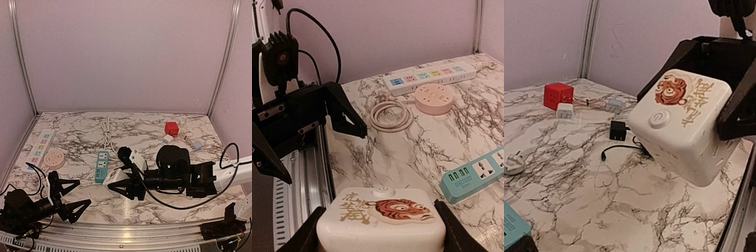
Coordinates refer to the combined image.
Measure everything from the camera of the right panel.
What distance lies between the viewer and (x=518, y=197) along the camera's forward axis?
1.070ft

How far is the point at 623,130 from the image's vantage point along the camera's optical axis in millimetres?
545

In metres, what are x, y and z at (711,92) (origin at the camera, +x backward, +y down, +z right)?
(-0.144, -0.021, 0.050)

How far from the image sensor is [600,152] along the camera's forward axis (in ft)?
1.601

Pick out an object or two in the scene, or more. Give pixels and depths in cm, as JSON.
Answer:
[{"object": "small black plug", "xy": [617, 129], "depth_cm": 54.2}, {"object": "cube", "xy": [692, 126], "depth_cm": 13.7}]

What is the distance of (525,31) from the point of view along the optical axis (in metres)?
0.720

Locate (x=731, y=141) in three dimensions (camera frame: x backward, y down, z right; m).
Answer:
(-0.163, 0.011, 0.072)

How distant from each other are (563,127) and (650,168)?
0.226m

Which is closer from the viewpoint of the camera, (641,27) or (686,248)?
(686,248)

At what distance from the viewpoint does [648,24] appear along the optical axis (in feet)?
2.710

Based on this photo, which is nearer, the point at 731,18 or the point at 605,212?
the point at 731,18

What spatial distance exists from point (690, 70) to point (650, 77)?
26.79 inches

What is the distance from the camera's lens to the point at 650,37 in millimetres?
836

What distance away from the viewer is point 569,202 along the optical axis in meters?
0.342

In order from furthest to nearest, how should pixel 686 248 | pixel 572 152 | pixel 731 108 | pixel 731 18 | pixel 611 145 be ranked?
pixel 611 145, pixel 572 152, pixel 686 248, pixel 731 18, pixel 731 108

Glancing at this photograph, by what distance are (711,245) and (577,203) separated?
0.202 metres

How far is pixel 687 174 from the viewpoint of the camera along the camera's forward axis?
15.6 cm
